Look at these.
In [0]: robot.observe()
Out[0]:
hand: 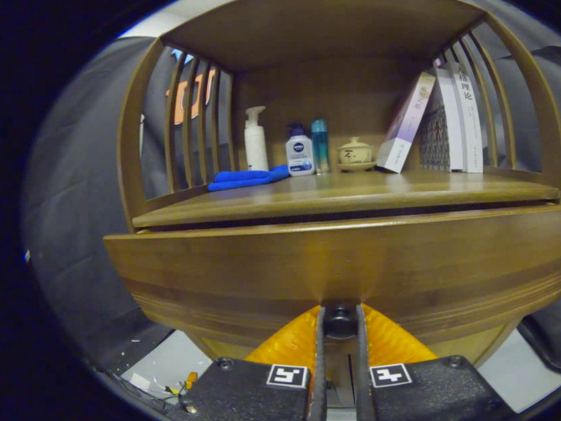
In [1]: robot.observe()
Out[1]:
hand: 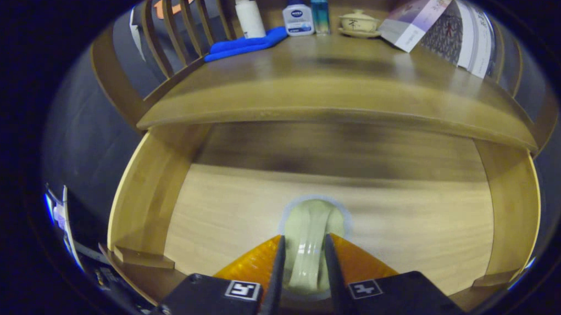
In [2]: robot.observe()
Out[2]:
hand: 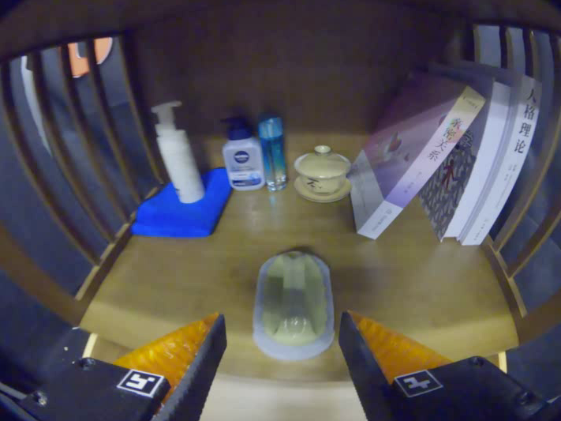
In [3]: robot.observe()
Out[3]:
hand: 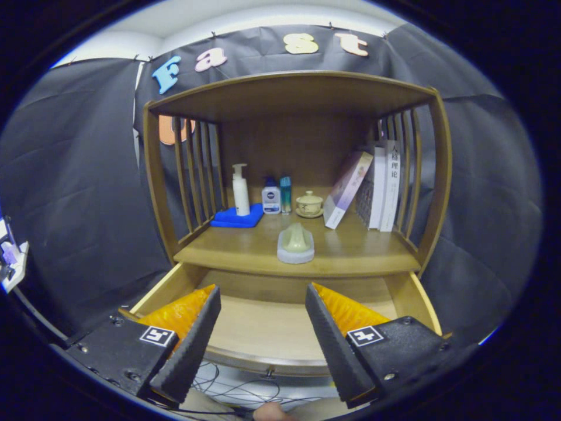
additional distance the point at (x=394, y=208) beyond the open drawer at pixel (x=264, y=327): 12 cm
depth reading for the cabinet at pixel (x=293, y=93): 31 cm
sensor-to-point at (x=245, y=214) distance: 59 cm
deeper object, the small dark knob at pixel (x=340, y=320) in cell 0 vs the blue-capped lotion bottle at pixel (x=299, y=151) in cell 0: the blue-capped lotion bottle
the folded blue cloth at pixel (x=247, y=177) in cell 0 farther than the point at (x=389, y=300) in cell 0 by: 29 cm
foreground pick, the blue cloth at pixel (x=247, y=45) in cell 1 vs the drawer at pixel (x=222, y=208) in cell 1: the drawer
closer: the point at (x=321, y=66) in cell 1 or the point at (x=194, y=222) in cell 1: the point at (x=321, y=66) in cell 1
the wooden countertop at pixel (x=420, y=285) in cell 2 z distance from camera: 24 cm
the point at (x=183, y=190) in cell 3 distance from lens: 40 cm
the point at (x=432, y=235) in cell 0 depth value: 10 cm
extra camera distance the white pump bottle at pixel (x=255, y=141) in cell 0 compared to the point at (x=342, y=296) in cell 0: 33 cm
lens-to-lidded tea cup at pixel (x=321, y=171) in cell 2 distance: 34 cm
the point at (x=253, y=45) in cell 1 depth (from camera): 25 cm
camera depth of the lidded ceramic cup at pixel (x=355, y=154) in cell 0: 40 cm
